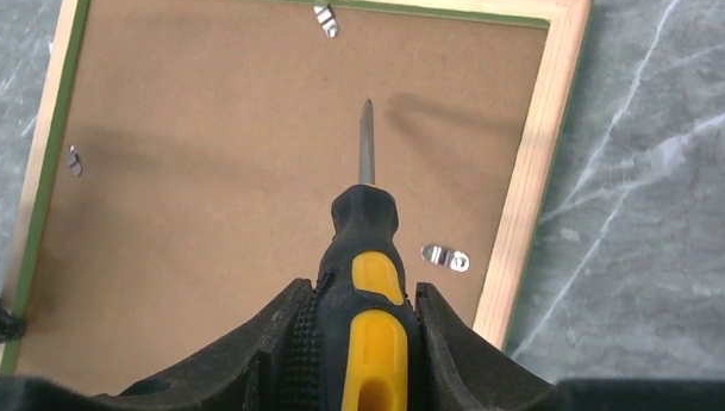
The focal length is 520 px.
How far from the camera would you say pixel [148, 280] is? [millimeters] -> 326 millimeters
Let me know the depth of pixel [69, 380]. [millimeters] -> 349 millimeters
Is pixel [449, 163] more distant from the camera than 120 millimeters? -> yep
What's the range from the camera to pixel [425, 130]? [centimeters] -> 26.0 centimeters
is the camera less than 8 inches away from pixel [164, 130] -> nope
